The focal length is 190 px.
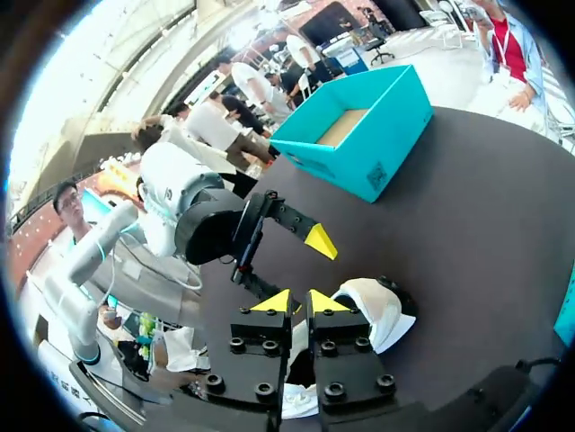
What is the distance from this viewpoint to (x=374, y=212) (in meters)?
0.333

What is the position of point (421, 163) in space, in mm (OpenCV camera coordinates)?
(235, -113, 301)

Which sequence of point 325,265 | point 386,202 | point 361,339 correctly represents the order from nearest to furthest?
point 361,339 < point 386,202 < point 325,265

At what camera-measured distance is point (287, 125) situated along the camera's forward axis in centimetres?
55.4

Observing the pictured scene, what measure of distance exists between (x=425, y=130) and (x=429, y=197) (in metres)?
0.190

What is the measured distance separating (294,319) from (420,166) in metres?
0.383

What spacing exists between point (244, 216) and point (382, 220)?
0.762 feet

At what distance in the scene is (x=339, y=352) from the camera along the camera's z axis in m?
0.062

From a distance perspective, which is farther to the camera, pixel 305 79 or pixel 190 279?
pixel 305 79

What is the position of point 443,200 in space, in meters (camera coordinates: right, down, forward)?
(0.232, -0.034, 0.243)

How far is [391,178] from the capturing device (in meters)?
0.339

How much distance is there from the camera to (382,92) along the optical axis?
15.33 inches

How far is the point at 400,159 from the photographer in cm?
32.5

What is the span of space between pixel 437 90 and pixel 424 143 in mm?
254

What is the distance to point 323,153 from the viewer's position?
29.8cm

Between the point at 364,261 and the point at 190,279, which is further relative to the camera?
the point at 190,279

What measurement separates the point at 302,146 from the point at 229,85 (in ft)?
21.424

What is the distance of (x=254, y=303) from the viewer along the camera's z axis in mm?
429

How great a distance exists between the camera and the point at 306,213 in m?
0.469

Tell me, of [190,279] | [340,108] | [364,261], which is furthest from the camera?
[190,279]

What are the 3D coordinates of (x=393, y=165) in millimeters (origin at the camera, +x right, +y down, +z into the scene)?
(180, -109, 323)

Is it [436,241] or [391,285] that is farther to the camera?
[436,241]

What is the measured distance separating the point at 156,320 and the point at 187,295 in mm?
1199
